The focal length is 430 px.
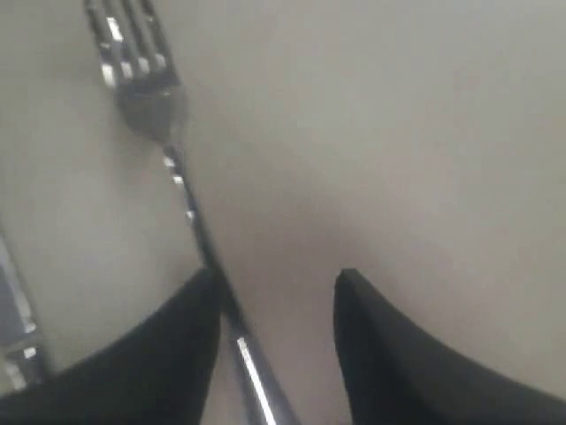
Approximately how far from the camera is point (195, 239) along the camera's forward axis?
17.5 centimetres

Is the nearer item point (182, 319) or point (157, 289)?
point (182, 319)

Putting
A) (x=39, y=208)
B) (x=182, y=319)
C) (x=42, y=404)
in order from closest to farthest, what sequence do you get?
(x=42, y=404), (x=182, y=319), (x=39, y=208)

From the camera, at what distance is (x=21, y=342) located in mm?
161

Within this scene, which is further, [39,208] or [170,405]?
[39,208]

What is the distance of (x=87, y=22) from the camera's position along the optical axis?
17.9 cm

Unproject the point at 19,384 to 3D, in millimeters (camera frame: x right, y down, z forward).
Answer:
(-95, 69, 159)

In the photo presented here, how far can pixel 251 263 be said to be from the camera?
177 mm

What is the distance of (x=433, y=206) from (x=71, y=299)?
15.2cm

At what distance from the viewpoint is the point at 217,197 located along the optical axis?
0.180 meters

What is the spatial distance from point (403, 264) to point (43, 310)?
14.3 centimetres

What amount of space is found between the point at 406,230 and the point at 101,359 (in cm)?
14.5

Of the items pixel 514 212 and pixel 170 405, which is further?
pixel 514 212

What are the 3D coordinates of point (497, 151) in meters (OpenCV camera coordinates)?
(0.095, -0.018, 0.193)

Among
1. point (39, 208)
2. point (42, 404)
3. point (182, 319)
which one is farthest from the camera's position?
point (39, 208)

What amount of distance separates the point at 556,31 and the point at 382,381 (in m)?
0.192

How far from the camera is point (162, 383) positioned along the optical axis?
0.065 m

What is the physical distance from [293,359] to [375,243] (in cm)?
5.9

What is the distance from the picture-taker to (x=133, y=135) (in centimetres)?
17.7

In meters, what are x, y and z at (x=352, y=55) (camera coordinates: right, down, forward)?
(0.032, -0.062, 0.197)

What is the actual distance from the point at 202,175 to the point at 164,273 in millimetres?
42

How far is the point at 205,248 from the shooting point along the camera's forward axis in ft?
0.575

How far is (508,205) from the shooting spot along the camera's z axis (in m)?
0.193
